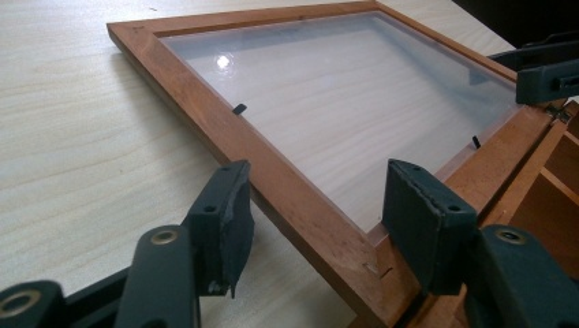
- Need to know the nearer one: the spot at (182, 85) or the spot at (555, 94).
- That's the spot at (182, 85).
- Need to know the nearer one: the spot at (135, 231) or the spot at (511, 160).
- That's the spot at (135, 231).
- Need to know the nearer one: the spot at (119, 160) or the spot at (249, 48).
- That's the spot at (119, 160).
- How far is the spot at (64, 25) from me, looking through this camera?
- Its depth is about 17.0 centimetres.
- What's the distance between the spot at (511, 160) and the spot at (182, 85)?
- It's about 15.8 centimetres.
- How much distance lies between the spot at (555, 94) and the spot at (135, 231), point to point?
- They're about 25.7 centimetres apart.
